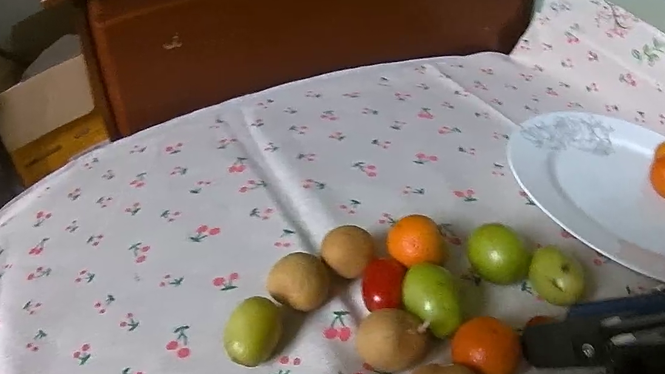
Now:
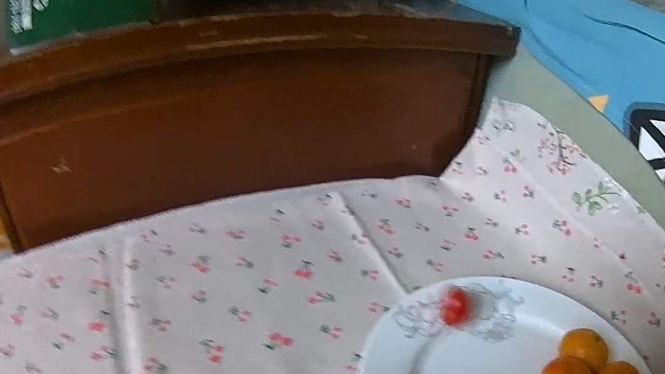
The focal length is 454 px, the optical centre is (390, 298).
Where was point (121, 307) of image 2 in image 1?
[258, 152]
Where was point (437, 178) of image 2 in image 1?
[507, 55]
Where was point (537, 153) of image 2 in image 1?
[595, 24]
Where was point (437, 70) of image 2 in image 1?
out of view
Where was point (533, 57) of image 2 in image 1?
out of view
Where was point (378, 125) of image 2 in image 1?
[457, 8]
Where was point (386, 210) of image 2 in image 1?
[475, 75]
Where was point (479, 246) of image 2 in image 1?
[561, 99]
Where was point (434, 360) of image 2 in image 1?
[561, 164]
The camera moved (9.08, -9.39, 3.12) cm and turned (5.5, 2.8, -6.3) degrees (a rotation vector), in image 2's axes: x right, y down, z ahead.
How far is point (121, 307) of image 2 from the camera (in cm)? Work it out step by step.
In image 1: (258, 152)
Lens distortion: too large to triangulate
Depth by eye ≈ 28.1 cm
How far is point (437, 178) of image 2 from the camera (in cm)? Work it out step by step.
In image 1: (507, 55)
Lens distortion: too large to triangulate
Depth by eye ≈ 45.1 cm
